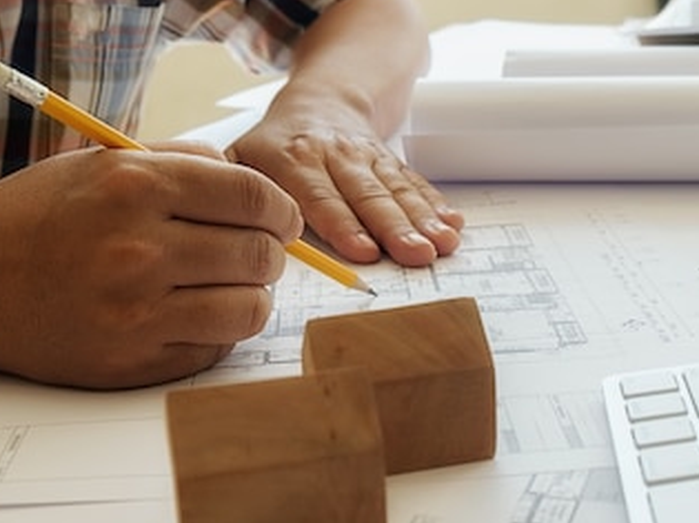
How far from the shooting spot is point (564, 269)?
26.2 inches

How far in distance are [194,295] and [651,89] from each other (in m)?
0.41

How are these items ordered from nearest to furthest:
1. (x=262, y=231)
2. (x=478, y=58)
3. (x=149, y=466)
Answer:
(x=149, y=466) → (x=262, y=231) → (x=478, y=58)

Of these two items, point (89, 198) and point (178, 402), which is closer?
point (178, 402)

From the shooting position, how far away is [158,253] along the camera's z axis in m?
0.54

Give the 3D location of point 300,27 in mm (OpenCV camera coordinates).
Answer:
(-44, -212, 1098)

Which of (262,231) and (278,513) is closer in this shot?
(278,513)

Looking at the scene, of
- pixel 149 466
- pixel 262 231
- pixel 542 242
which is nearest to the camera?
pixel 149 466

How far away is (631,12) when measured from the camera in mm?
1838

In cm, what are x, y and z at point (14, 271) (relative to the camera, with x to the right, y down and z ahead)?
(-15, 0, 55)

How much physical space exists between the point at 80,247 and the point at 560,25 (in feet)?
3.99

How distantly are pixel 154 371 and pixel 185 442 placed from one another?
16 cm

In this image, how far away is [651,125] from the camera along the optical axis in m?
0.81

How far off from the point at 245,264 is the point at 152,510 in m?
0.14

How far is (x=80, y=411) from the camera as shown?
53 centimetres

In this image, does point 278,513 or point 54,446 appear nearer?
point 278,513

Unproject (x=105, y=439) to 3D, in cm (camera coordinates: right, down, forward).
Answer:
(-10, 7, 50)

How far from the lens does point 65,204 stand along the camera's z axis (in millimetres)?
545

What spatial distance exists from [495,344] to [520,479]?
0.43 ft

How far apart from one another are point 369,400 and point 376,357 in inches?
1.7

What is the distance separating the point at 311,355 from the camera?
465 mm

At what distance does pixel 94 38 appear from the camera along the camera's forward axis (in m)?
0.90

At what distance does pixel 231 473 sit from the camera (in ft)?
1.26
